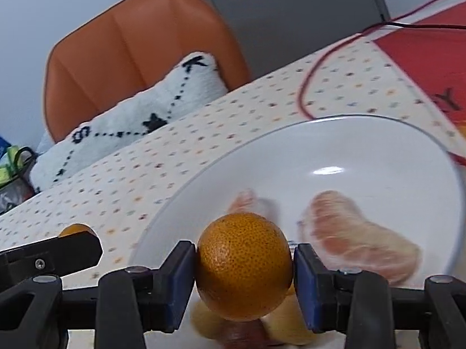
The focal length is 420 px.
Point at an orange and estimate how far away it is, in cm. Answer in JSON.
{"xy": [242, 276], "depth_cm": 12.0}
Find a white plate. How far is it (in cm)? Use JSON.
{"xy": [400, 176], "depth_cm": 24.4}
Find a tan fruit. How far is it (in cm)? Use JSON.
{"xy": [283, 324], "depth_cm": 18.8}
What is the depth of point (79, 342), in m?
0.278
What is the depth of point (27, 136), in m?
1.999
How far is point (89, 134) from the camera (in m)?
0.855
